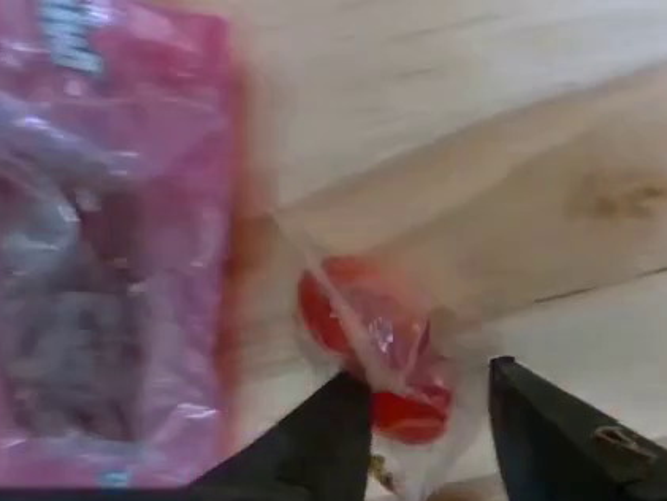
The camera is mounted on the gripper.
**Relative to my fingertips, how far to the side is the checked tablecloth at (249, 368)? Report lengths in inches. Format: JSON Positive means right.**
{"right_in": null}

